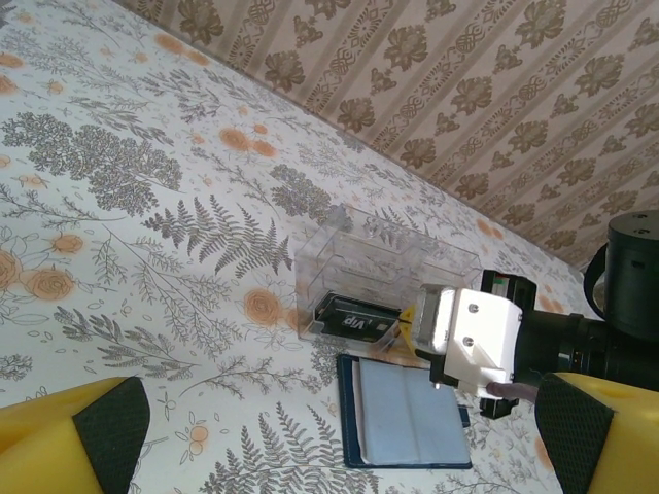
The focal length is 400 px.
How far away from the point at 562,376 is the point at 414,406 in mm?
357

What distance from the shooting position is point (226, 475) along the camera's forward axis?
0.963ft

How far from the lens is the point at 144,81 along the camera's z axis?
48.3 centimetres

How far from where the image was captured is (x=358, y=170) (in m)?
0.639

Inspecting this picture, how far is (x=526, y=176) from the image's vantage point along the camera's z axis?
78.1 cm

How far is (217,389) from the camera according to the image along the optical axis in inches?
12.81

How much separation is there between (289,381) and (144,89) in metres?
0.380

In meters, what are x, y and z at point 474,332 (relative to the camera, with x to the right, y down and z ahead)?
(0.082, 0.050, 0.233)

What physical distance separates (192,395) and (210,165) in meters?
0.263

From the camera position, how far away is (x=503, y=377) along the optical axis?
0.231m

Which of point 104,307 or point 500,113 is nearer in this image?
point 104,307

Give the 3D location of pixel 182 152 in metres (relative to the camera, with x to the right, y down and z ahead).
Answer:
(-0.170, -0.107, 0.452)

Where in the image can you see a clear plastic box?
(370, 257)

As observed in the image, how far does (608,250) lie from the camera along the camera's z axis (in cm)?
22.8

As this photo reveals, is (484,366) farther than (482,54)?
No

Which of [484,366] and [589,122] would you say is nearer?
[484,366]

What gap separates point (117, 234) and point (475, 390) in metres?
0.314

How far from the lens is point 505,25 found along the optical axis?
0.583 meters
